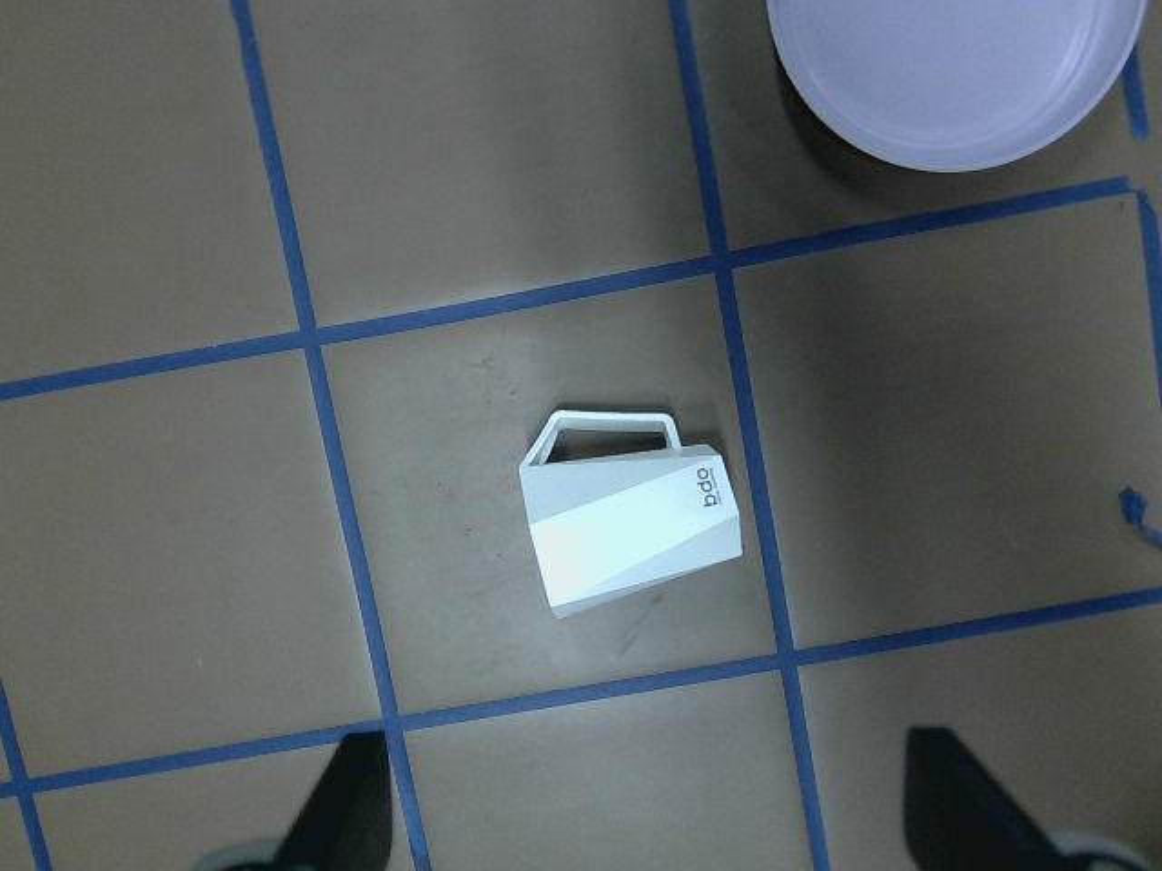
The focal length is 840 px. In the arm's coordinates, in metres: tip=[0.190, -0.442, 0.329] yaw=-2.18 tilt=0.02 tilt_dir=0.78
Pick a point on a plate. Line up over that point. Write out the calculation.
Plate: at (941, 86)
Going straight down, the gripper lands at: (619, 498)
Error right in the picture ≈ 0.181 m
Error up in the picture ≈ 0.218 m
Picture right, in the arm's axes = (cos(yaw), sin(yaw)) = (cos(-2.18), sin(-2.18)) = (-0.572, -0.820)
Picture up, in the arm's axes = (-sin(yaw), cos(yaw)) = (0.820, -0.572)
Move = error right × picture right + error up × picture up = 0.181 × (-0.572, -0.820) + 0.218 × (0.820, -0.572) = (0.075, -0.273) m
New position = tip + move = (0.190, -0.442) + (0.075, -0.273) = (0.265, -0.715) m
Length of the move = √(0.075² + (-0.273)²) = 0.283 m
Already lined up (within 0.02 m)? 0.283 ≥ 0.02, so no
